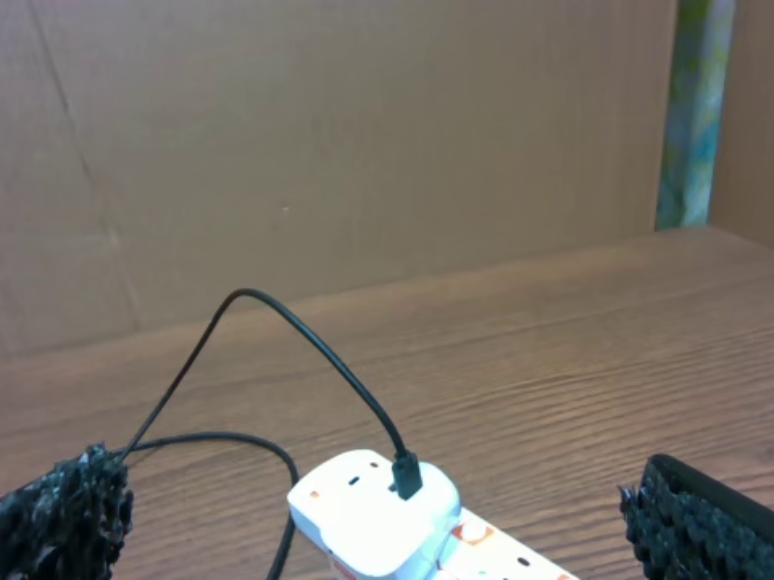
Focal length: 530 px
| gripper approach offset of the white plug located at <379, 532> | 4.2 inches. |
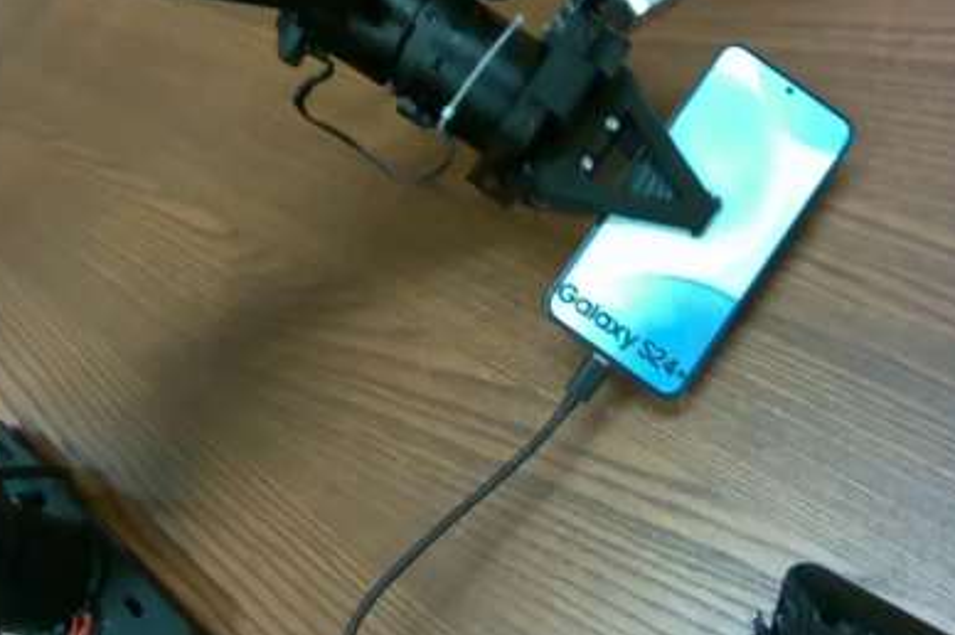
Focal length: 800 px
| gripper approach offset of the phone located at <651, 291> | 10.5 inches. |
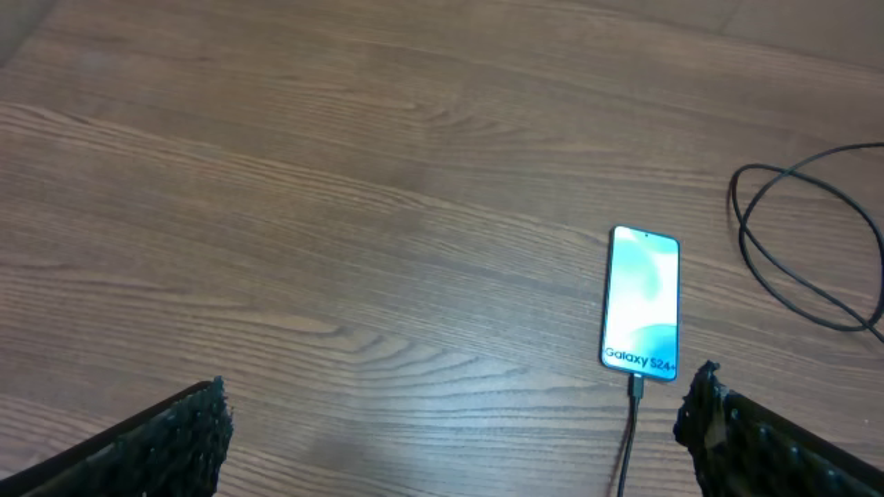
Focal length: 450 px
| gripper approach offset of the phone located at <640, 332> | 11.7 inches. |
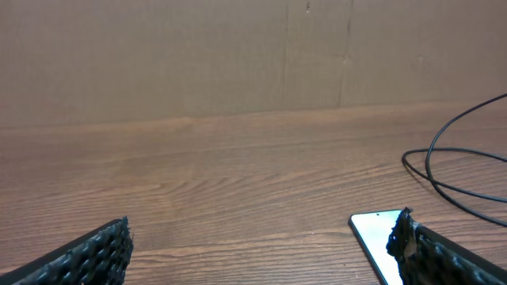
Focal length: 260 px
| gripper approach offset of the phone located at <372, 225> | 6.3 inches. |
